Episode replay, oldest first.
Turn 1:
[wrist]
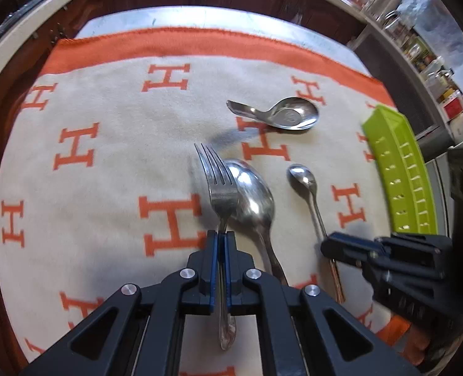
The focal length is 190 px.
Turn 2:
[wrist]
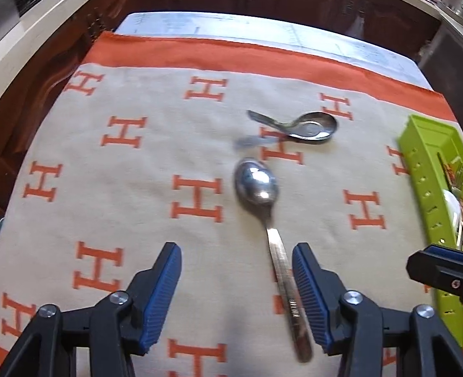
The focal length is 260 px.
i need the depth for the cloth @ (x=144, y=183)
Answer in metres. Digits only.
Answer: 0.238
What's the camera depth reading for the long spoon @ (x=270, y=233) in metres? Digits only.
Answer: 0.228
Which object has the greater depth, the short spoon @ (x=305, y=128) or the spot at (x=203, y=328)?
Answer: short spoon @ (x=305, y=128)
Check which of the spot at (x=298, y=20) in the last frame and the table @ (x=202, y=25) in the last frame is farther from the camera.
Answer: spot at (x=298, y=20) in the last frame
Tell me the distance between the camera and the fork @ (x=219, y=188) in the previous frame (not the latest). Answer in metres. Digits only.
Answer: 0.119
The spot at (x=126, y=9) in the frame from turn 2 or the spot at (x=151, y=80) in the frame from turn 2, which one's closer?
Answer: spot at (x=151, y=80) in the frame from turn 2
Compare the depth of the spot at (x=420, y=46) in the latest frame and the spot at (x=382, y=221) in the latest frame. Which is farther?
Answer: spot at (x=420, y=46) in the latest frame
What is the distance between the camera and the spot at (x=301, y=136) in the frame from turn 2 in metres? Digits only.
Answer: 0.278
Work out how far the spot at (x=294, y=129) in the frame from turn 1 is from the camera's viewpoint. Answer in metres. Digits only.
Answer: 0.176
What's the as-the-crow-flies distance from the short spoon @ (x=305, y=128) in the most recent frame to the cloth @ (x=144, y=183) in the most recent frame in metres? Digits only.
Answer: 0.187
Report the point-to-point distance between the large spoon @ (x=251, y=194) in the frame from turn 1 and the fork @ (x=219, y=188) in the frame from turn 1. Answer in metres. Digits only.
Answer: 0.027
